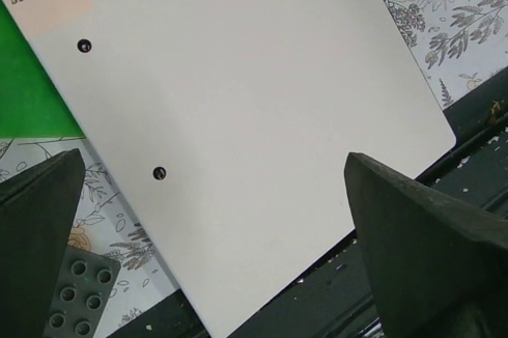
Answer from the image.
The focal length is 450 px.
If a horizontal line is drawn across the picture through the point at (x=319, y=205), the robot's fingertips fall above it.
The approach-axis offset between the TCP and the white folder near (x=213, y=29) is 0.14 m.
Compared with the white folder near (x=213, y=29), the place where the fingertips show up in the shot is lower.
